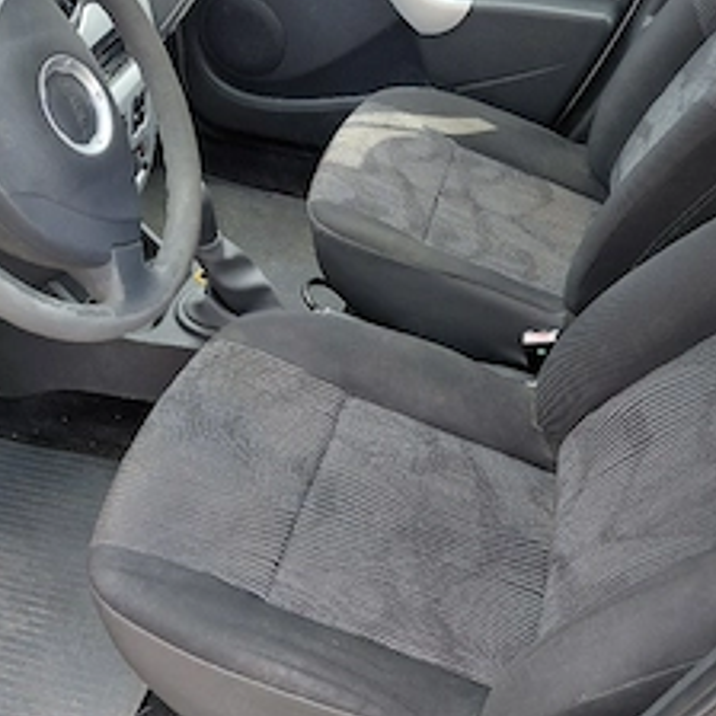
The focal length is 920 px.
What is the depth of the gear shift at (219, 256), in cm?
123.5
